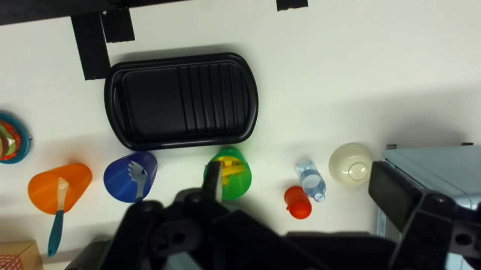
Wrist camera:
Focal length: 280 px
the black tray at pixel (182, 99)_width: 151 millimetres
longest extent of the black tray at pixel (182, 99): 256 millimetres
the small bottle at pixel (313, 183) depth: 435 millimetres
